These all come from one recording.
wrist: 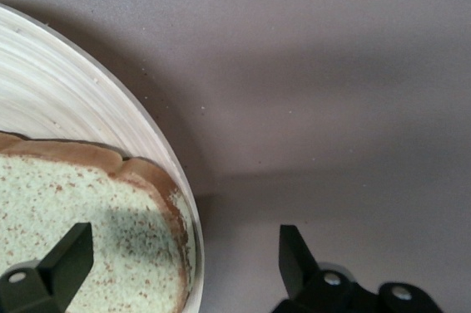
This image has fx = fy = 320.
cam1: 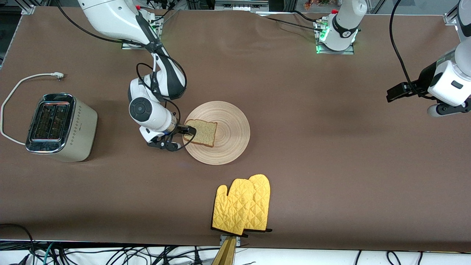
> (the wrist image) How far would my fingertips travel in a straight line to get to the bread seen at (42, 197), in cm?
Around 7.8 centimeters
